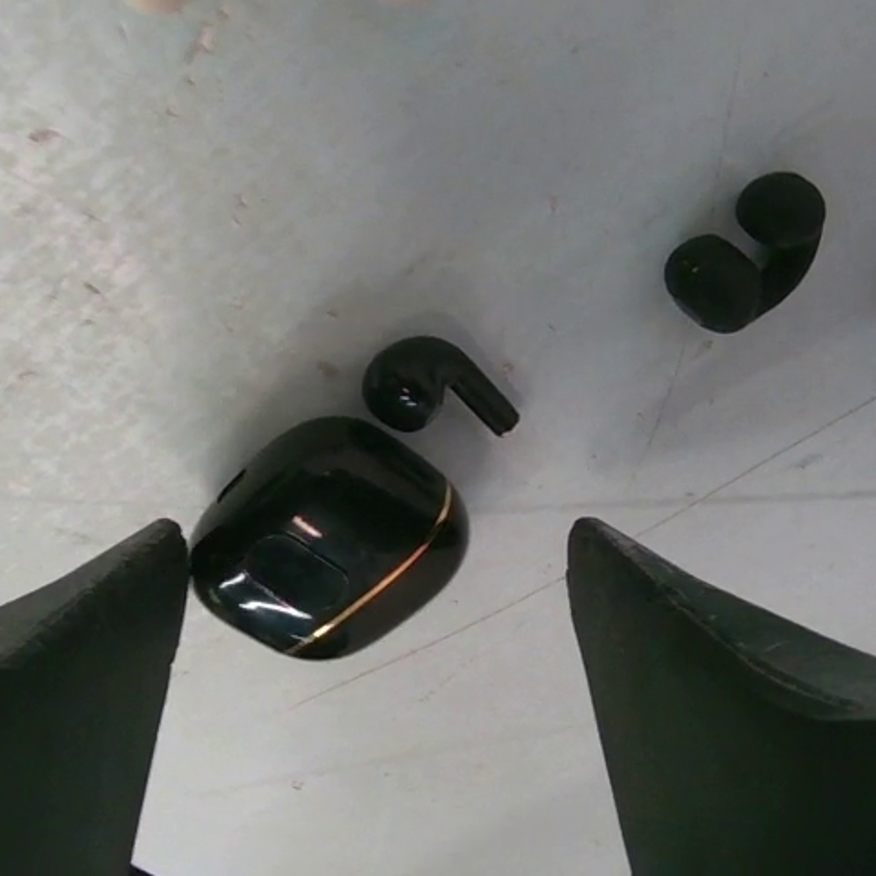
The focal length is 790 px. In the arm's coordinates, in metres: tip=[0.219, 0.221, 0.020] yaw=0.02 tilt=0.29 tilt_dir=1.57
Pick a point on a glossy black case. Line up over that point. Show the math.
Glossy black case: at (327, 535)
Spot straight below the gripper: (373, 533)
Error right in the image ≈ -0.008 m
Error up in the image ≈ 0.007 m
Image right, in the arm's axes = (cos(yaw), sin(yaw)) = (cos(0.02), sin(0.02)) = (1.000, 0.020)
Image up, in the arm's axes = (-sin(yaw), cos(yaw)) = (-0.020, 1.000)
Move = error right × image right + error up × image up = -0.008 × (1.000, 0.020) + 0.007 × (-0.020, 1.000) = (-0.008, 0.007) m
New position = tip + move = (0.219, 0.221) + (-0.008, 0.007) = (0.211, 0.228) m
Distance to move = √((-0.008)² + 0.007²) = 0.011 m
Lined up already (within 0.02 m)? 0.011 < 0.02, so yes
